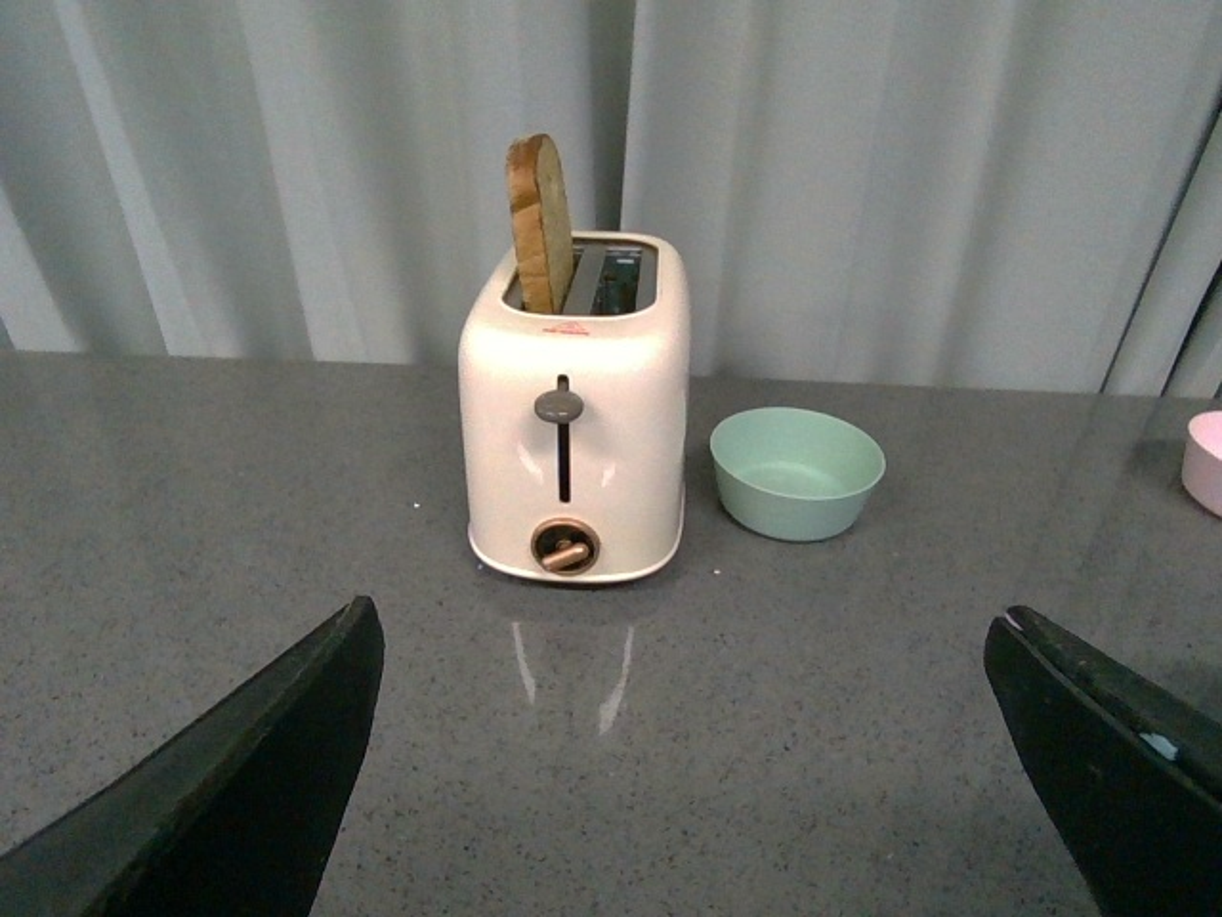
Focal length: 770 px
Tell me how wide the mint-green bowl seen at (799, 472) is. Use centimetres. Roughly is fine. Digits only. 11
